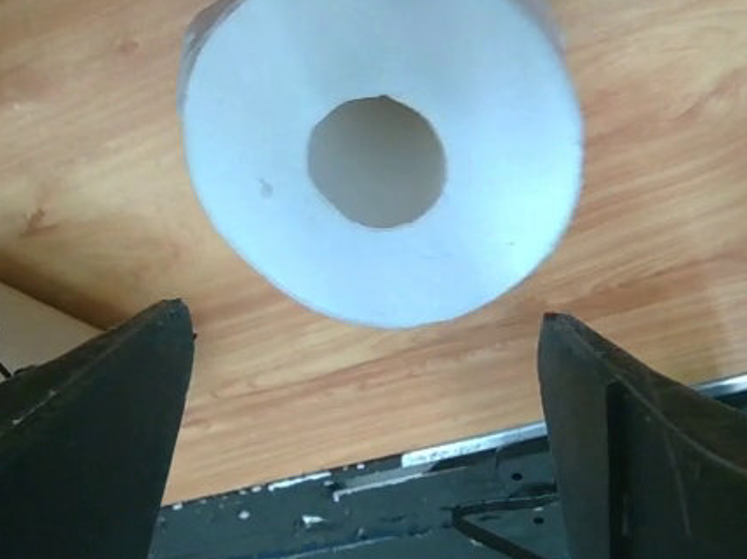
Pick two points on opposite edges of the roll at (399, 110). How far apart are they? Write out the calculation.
Physical size: about 10.5 cm
Opposite edges: (198, 193), (560, 44)
Size in the image = sqrt((560 - 198)^2 + (193 - 44)^2) = 391 px
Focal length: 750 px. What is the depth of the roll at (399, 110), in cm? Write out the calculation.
Depth = focal length * physical size / size in the image = 750 * 10.5 / 391 = 20.1 cm
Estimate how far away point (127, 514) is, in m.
0.12
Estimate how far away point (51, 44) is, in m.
0.32
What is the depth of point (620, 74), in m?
0.30
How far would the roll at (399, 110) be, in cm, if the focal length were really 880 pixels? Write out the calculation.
Depth = focal length * physical size / size in the image = 880 * 10.5 / 391 = 23.6 cm
